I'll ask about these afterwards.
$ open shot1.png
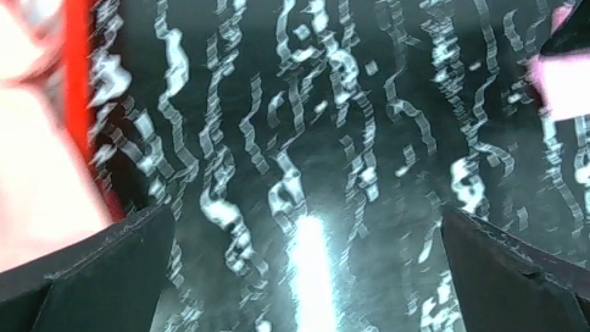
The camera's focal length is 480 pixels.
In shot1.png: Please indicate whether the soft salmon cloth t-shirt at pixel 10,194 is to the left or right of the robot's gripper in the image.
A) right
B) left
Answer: B
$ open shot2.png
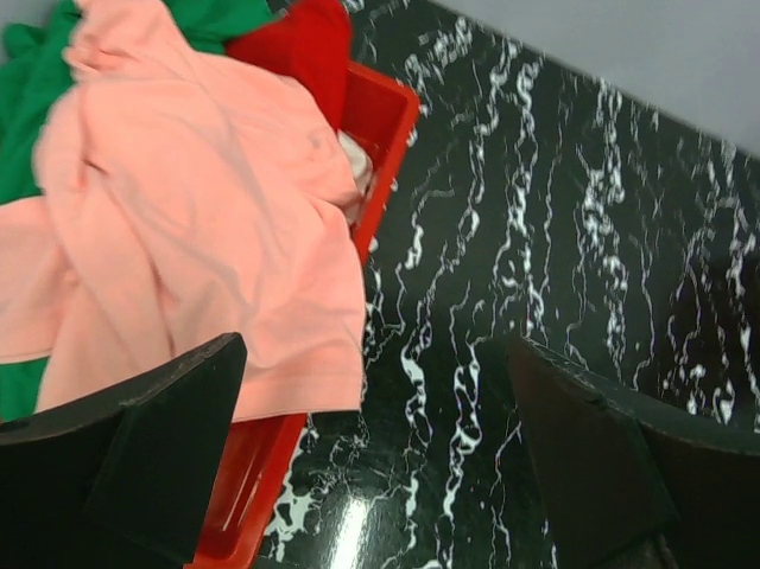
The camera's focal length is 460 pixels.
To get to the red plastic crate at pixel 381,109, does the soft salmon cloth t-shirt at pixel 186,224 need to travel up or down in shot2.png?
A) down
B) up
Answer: B
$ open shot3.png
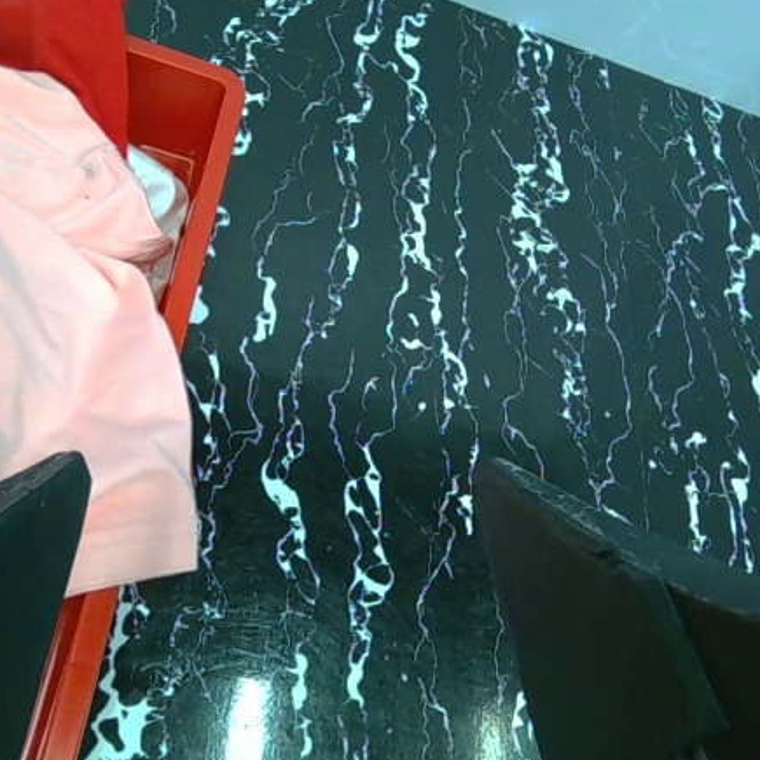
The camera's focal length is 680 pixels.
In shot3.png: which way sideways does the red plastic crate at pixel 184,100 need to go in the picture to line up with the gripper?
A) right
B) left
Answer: A
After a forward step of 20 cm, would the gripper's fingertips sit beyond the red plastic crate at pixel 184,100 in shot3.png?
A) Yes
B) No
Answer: B
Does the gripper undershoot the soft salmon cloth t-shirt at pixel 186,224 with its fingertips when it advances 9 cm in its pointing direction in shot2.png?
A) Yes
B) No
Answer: A
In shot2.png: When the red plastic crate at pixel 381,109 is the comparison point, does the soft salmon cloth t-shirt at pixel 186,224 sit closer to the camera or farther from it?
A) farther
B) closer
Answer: B
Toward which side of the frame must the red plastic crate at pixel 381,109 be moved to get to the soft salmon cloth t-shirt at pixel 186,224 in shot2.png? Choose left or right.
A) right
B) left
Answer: B
